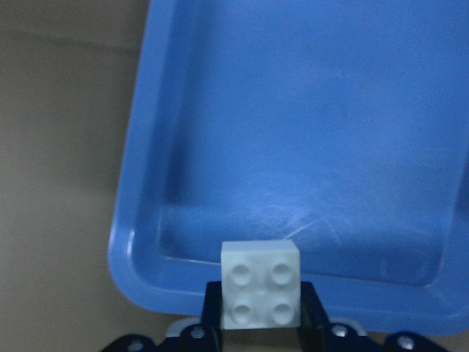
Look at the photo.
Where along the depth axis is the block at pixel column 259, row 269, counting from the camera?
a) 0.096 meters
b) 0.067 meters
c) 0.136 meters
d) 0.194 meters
c
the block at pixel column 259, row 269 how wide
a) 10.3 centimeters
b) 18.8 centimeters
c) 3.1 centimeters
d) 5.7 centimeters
c
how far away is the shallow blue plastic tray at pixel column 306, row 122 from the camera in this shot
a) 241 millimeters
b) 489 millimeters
a
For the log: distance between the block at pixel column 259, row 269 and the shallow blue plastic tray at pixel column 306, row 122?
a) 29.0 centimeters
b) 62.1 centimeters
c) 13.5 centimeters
c
